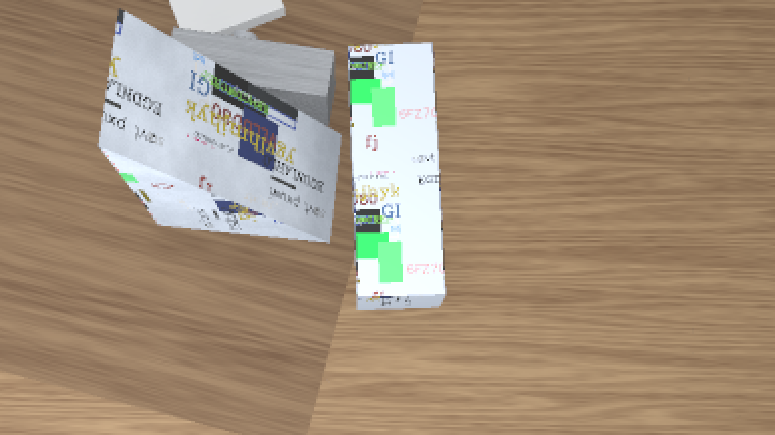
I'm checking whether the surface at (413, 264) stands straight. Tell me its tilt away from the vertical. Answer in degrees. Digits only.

90

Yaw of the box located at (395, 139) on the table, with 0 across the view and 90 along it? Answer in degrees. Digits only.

88

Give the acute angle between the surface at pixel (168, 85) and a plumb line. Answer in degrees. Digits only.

34

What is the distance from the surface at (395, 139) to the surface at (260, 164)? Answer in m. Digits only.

0.09

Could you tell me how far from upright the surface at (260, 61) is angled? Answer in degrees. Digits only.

90

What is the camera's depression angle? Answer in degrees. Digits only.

76

